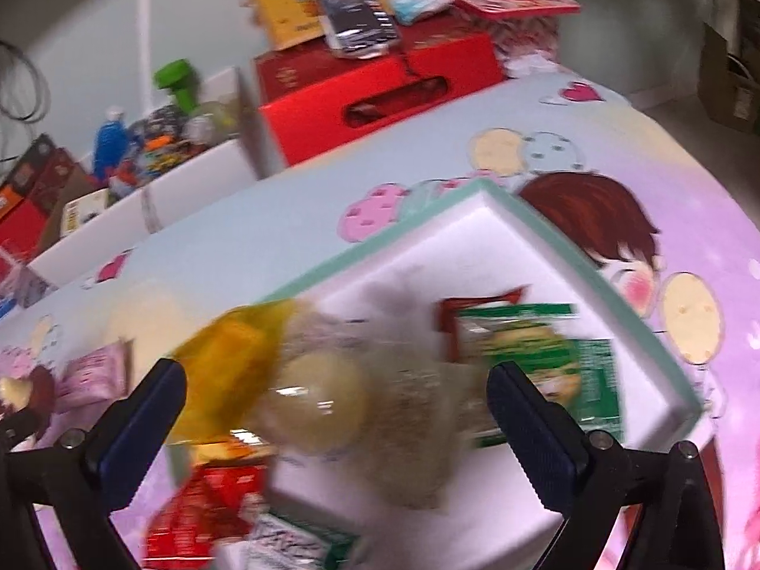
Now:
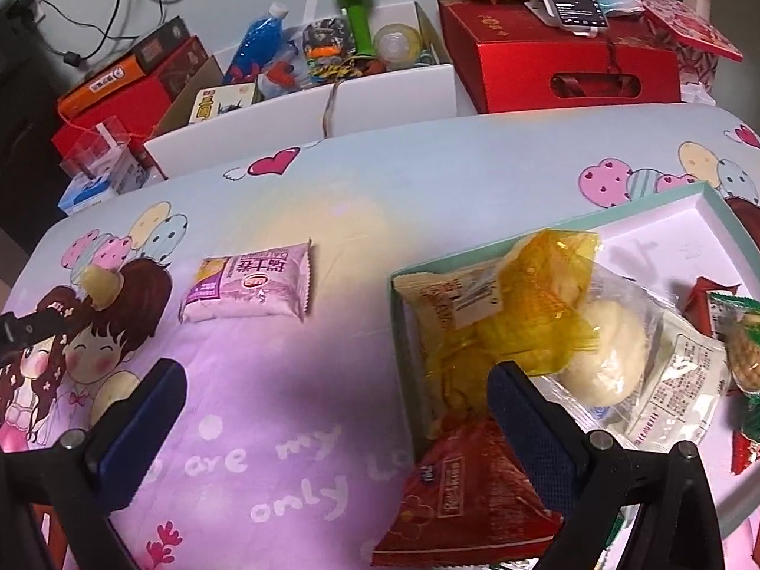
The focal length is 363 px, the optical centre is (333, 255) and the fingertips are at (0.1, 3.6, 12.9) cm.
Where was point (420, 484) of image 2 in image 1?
[159, 513]
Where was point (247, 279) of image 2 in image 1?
[81, 376]
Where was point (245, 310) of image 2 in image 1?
[87, 398]
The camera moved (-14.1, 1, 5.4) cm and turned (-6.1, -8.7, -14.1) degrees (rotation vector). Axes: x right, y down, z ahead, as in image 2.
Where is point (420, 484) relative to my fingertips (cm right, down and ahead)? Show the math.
In image 1: (159, 513)
Lens distortion: too large to triangulate
Depth ~ 12.4 cm
Right of the camera ~ 3.5 cm
Down from the camera ~ 9.4 cm
Offset = (right, down, depth) - fingertips = (3.5, 9.4, 12.4) - (0.1, 3.6, 12.9) = (3.4, 5.8, -0.5) cm
If I closed now, would that point be between the fingertips? no
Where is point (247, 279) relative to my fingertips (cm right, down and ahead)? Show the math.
In image 1: (81, 376)
Lens distortion: too large to triangulate
Depth ~ 24.0 cm
Right of the camera = (x - centre x) * depth / focal length = (247 - 333) * 24.0 / 363 = -5.7 cm
Down from the camera = (y - centre y) * depth / focal length = (279 - 255) * 24.0 / 363 = 1.6 cm
Offset = (right, down, depth) - fingertips = (-5.7, 1.6, 24.0) - (0.1, 3.6, 12.9) = (-5.8, -2.0, 11.1) cm
If I closed now, would that point be between the fingertips? no
